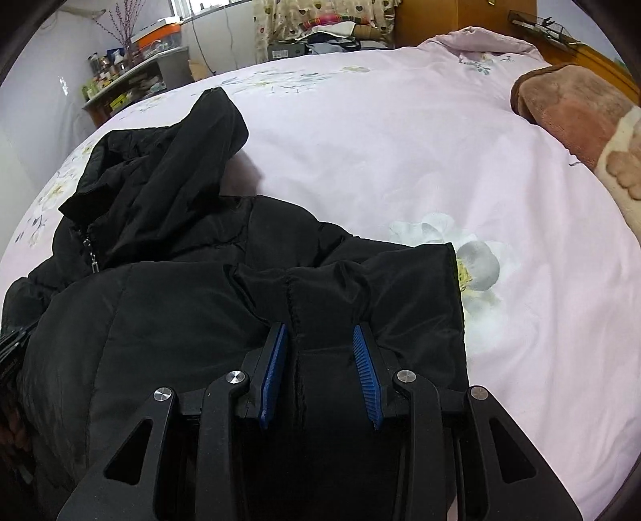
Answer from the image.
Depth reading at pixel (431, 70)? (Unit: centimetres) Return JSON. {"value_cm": 42.1}
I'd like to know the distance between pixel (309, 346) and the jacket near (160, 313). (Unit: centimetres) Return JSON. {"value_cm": 8.6}
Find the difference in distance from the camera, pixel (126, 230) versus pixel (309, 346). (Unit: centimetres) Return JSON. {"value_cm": 2.5}
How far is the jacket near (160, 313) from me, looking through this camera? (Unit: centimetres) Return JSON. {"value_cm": 11.7}
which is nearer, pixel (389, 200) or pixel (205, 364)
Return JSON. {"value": "pixel (205, 364)"}
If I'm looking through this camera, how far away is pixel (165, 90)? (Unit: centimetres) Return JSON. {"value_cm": 96.6}
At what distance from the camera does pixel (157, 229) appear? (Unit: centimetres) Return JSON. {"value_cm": 14.4}
